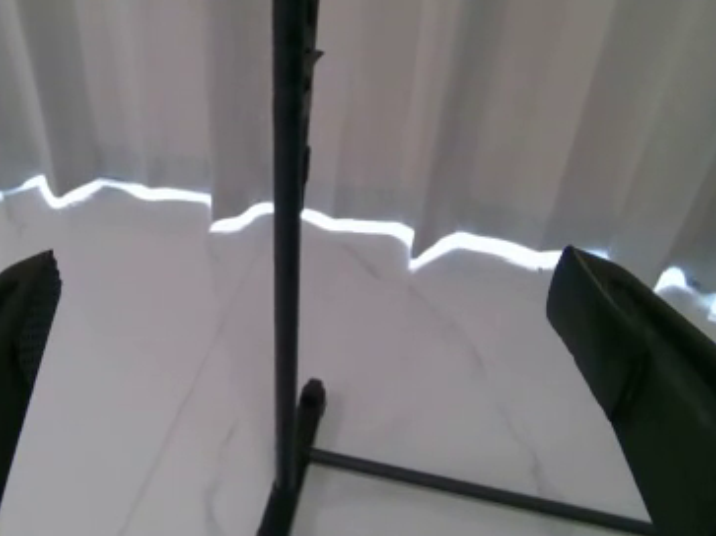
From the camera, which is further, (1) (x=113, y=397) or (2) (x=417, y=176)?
(2) (x=417, y=176)

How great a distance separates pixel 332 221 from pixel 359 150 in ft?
0.547

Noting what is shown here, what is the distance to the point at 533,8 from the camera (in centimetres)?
108.3

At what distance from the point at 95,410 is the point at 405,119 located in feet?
2.453

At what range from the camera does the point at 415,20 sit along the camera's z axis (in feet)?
3.653

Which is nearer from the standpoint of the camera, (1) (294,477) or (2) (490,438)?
(1) (294,477)

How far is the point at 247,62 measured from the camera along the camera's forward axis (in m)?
1.181

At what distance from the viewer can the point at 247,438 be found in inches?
36.19

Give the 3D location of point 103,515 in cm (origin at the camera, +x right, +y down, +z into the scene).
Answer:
(-33.4, 32.8, 79.5)

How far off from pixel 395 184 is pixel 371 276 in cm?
19.3

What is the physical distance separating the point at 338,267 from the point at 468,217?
274 millimetres

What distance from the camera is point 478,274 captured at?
1.275m

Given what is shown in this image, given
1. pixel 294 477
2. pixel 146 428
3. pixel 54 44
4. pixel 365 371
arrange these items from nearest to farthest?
pixel 294 477, pixel 146 428, pixel 365 371, pixel 54 44

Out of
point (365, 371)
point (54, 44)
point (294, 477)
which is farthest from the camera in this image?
point (54, 44)

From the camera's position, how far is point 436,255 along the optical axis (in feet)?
4.267

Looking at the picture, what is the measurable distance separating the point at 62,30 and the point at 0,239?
1.438 feet

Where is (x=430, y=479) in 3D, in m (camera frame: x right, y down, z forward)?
(0.098, 0.291, 0.893)

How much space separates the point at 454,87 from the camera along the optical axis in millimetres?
1140

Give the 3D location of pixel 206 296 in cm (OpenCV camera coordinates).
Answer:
(-27.8, 5.2, 115.1)

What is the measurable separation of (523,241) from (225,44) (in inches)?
26.72

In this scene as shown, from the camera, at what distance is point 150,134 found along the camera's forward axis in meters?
1.303

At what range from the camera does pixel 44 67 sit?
47.61 inches

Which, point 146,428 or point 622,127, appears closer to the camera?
point 146,428
